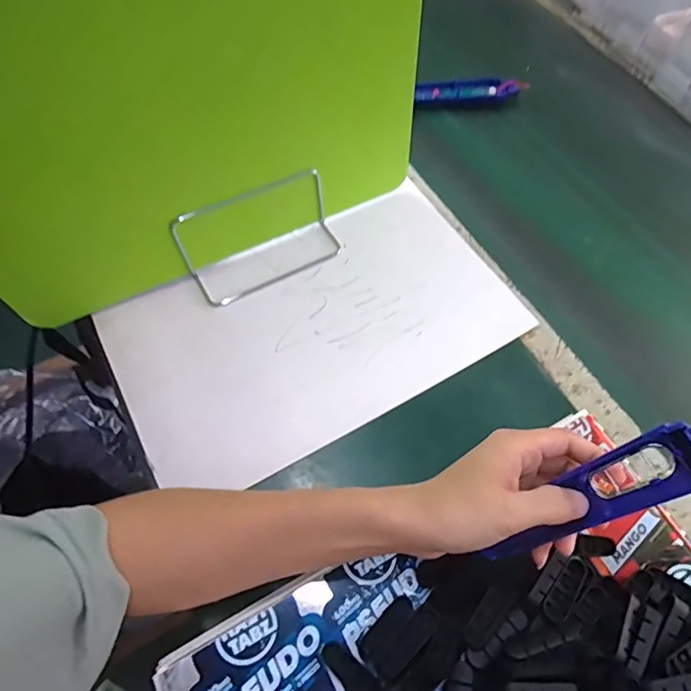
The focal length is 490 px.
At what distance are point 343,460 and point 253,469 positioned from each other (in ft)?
0.244

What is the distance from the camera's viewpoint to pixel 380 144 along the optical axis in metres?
0.507

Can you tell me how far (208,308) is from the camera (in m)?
0.500

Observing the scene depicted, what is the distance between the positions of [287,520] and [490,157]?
0.531 meters

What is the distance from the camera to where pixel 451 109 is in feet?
2.134

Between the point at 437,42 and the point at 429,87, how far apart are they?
18.2 cm

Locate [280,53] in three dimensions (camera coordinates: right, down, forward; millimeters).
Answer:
(-48, -223, 388)

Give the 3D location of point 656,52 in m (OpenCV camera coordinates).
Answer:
(0.435, -0.410, 0.654)

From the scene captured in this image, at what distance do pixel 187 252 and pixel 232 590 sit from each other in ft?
0.994

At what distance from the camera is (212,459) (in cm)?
42.4

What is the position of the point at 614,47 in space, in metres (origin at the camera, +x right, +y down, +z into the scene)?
(0.402, -0.444, 0.705)

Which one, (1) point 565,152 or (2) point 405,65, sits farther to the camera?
(1) point 565,152

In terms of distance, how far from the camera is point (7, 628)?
270mm

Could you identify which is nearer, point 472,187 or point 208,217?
point 208,217

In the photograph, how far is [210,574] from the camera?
1.106ft

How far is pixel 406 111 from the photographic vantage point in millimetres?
490

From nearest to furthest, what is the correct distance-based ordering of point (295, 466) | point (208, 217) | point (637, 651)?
point (637, 651) → point (295, 466) → point (208, 217)

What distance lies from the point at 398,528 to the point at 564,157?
56.4 centimetres

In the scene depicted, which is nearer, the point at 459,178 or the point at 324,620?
the point at 324,620

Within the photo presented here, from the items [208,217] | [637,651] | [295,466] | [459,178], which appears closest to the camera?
[637,651]

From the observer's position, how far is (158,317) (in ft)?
1.629

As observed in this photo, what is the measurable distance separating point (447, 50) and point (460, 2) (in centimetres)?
12.5

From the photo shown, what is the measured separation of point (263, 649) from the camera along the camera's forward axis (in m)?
0.339
